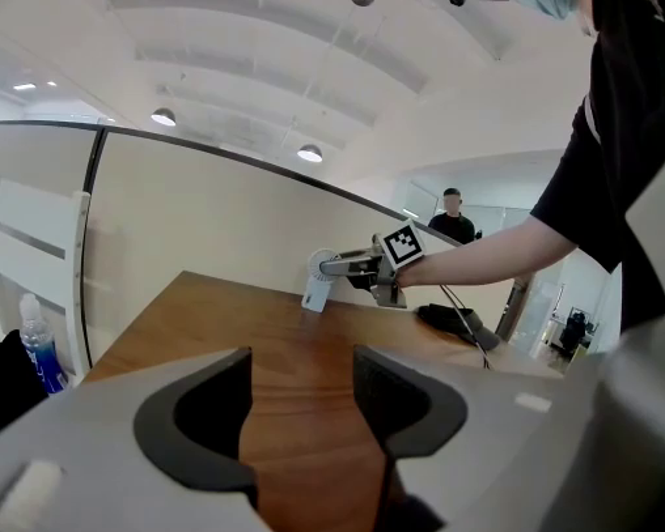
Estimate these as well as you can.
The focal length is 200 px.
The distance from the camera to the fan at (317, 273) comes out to 38.7cm.
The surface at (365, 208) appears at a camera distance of 47.3cm.
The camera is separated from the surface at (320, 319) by 37.6cm.
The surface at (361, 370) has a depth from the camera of 9.2cm.
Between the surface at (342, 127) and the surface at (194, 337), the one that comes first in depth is the surface at (194, 337).
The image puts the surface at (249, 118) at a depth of 369.1cm.
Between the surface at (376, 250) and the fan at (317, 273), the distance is 12.2cm.
